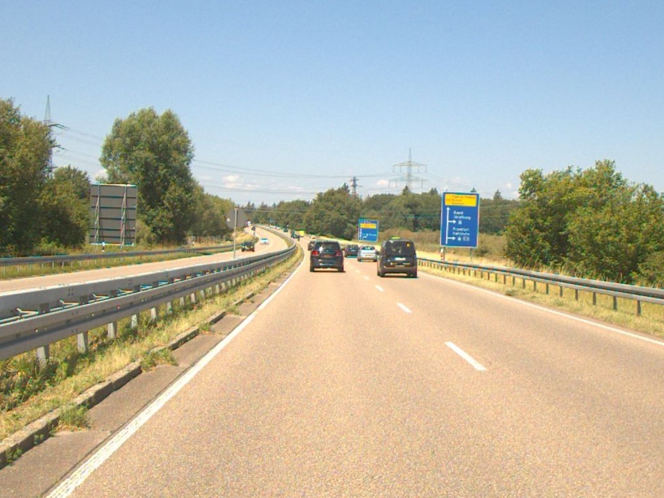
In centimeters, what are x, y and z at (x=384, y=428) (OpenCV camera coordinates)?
(46, 147, 921)

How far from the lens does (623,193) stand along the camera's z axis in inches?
1717

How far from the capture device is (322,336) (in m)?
18.3

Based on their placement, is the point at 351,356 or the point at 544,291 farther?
the point at 544,291

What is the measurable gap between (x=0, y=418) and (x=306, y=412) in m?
2.79

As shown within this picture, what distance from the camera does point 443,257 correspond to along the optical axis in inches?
2524

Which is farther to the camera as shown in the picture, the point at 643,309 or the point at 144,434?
the point at 643,309

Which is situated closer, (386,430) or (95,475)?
(95,475)

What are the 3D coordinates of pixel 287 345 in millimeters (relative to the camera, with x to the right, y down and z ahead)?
(-695, 1441, 16777)

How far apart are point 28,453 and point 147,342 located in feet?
22.4

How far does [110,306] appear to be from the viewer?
46.1 ft

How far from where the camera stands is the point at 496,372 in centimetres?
1328

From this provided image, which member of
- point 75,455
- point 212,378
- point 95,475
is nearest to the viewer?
point 95,475

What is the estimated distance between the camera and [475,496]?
6.58 metres

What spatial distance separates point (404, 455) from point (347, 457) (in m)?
0.44

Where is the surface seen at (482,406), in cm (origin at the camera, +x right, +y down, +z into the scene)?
(147, 147, 1040)

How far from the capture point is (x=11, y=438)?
25.8 feet

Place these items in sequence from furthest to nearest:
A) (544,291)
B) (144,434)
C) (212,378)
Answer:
(544,291) > (212,378) > (144,434)

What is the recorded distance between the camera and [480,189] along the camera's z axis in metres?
71.5

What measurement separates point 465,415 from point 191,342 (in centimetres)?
802

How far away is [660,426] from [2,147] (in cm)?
4974

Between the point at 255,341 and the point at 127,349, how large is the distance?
413cm

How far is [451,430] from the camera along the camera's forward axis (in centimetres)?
899
